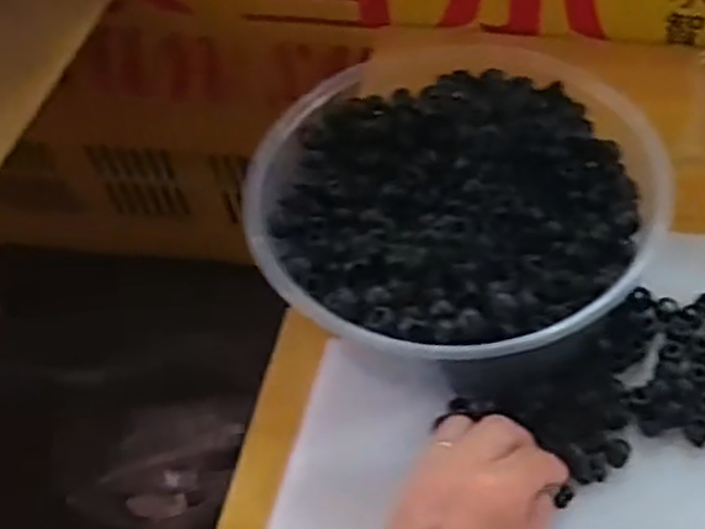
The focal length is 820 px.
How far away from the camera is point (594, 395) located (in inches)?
19.01

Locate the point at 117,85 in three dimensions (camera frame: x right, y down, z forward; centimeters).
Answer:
(-25.6, -20.0, 97.5)

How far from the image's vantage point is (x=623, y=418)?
474mm

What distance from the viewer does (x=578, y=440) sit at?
0.47 metres

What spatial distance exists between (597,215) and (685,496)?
7.02 inches

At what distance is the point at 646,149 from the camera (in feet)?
1.62

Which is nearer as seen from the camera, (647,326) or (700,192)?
(647,326)

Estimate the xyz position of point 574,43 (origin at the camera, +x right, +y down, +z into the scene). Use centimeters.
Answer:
(20.2, -20.1, 72.7)

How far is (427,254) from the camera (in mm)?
460

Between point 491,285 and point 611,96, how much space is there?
168 mm

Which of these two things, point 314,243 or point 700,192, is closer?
point 314,243

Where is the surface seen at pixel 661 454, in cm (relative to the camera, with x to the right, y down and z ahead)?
(18.0, 11.2, 46.0)

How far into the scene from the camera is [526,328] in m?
0.43

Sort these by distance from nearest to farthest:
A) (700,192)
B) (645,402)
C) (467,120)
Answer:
(645,402) < (467,120) < (700,192)

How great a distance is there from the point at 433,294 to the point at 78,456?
2.797ft

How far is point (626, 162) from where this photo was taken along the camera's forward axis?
51.7 cm

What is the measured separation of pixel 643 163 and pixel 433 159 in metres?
0.14

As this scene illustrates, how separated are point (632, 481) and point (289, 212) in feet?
0.86

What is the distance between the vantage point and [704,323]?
0.50m

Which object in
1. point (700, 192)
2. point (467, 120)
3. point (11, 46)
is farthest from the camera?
point (11, 46)

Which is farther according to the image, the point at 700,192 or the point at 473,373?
the point at 700,192

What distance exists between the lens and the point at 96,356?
1.56 m

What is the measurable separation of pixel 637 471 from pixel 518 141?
220 millimetres
